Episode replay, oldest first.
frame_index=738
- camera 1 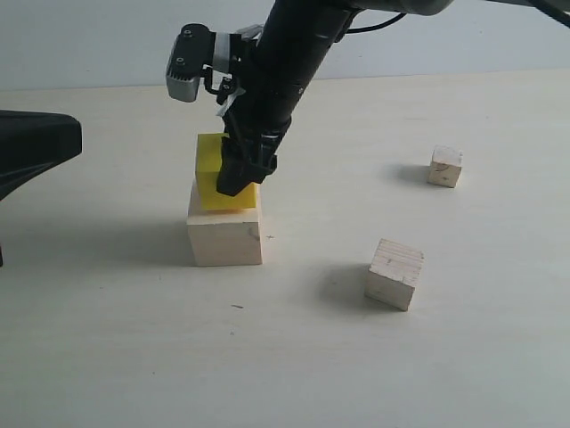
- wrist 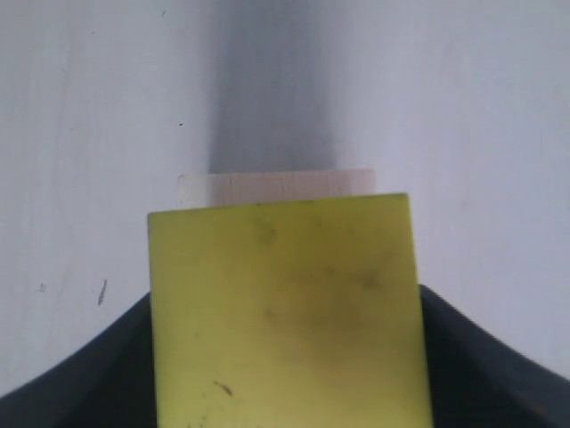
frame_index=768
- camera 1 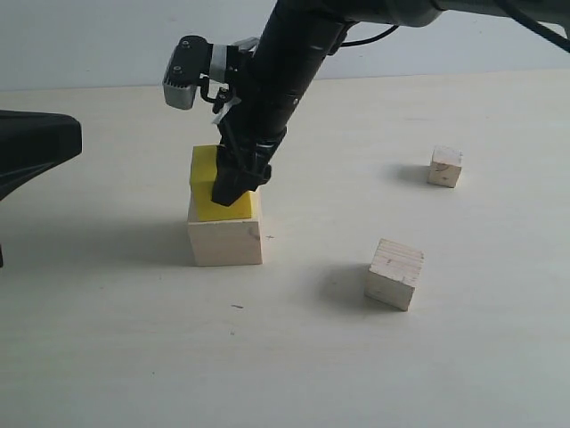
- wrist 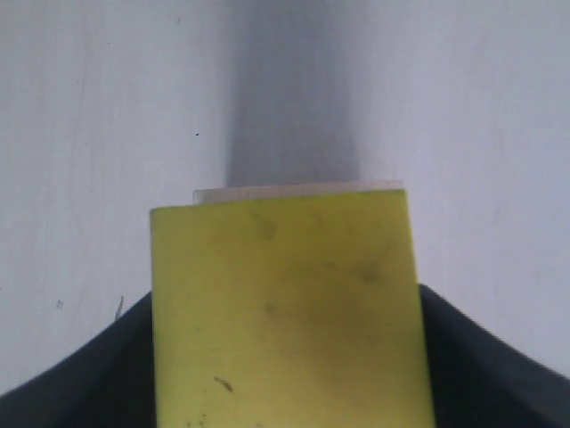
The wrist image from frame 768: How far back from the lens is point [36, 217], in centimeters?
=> 24.3
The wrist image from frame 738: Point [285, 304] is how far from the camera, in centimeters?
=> 9.7
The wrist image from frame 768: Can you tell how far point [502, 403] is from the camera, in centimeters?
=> 8.0
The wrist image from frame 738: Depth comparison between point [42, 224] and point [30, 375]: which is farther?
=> point [42, 224]
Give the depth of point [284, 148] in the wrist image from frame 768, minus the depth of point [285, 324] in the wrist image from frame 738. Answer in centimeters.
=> 14.6
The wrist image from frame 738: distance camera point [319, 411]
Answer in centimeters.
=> 9.5
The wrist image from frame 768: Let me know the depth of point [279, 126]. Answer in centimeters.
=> 24.4
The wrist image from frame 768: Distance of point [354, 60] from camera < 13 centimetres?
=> No.
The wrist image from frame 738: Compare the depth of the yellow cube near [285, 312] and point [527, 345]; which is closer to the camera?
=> yellow cube near [285, 312]
